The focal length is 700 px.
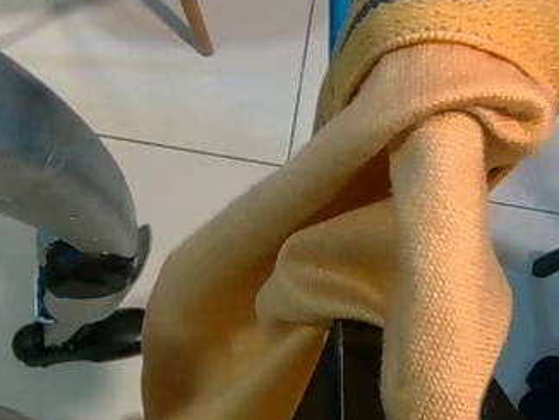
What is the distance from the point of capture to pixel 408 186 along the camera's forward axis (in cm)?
7.5

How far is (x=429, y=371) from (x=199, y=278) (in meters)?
0.075

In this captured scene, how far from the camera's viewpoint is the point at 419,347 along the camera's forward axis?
6.5 centimetres

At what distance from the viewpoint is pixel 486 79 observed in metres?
0.080

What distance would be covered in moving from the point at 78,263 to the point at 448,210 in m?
0.578

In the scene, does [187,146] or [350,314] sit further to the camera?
[187,146]

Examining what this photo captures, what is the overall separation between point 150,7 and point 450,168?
1126mm

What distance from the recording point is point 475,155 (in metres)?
0.077

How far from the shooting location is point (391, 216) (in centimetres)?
7.9

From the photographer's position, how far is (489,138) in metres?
0.082

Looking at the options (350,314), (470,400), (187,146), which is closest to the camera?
(470,400)

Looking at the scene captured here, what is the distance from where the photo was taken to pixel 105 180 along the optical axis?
530 mm

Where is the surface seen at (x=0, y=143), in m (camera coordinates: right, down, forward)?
(-0.168, -0.041, 0.435)

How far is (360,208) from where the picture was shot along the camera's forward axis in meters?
0.092

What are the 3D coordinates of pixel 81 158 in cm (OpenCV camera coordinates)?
(-13.8, -3.6, 49.8)

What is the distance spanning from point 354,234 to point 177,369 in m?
0.084

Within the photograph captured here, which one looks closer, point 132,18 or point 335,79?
point 335,79

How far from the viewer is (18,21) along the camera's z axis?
1.114 metres

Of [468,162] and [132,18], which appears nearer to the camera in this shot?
[468,162]

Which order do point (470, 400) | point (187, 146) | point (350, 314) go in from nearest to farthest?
point (470, 400) < point (350, 314) < point (187, 146)

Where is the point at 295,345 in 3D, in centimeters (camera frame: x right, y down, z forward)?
(0.3, 2.1, 10.8)

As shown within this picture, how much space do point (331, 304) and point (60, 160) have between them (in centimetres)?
41.6

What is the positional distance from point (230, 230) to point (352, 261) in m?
0.037
